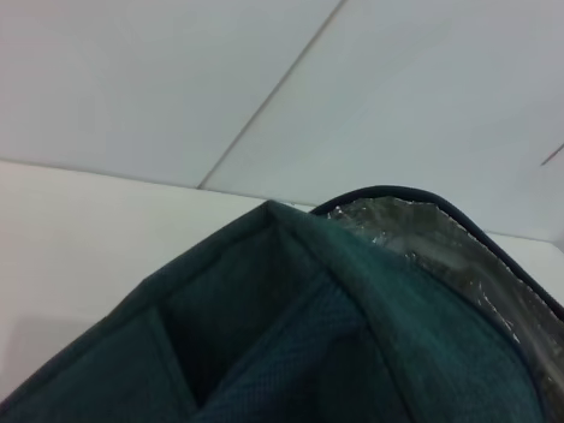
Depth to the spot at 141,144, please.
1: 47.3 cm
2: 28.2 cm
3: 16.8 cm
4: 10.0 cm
1
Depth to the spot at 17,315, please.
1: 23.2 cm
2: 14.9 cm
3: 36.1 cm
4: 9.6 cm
3
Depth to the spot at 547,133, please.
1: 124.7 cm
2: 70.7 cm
2
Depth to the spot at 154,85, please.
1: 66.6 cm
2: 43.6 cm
2
